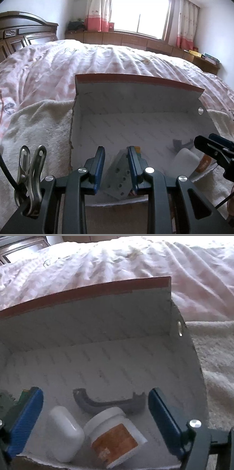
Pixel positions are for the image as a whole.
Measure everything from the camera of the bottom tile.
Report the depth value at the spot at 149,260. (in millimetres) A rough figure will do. 351
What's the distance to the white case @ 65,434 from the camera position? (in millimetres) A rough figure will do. 117
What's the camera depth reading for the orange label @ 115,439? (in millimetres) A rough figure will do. 112
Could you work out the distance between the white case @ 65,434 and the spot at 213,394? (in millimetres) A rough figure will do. 151
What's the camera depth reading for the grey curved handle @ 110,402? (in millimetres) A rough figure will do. 172
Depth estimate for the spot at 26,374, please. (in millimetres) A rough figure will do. 219
